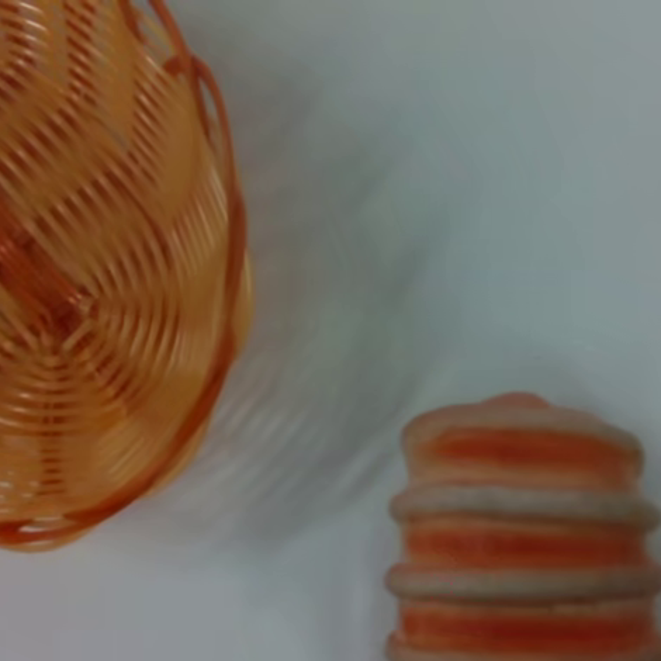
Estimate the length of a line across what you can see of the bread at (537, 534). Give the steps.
True size ≈ 5.2 cm
Endpoints: (401, 534), (649, 534)
Size in pixels = 649 - 401 = 248 px
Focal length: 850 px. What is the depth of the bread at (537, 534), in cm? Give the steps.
Depth = focal length * true size / size in pixels = 850 * 5.2 / 248 = 17.8 cm
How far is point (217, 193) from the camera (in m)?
0.20
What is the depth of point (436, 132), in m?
0.23
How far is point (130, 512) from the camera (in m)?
0.22
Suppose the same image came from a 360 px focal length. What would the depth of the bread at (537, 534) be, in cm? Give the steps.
Depth = focal length * true size / size in pixels = 360 * 5.2 / 248 = 7.5 cm
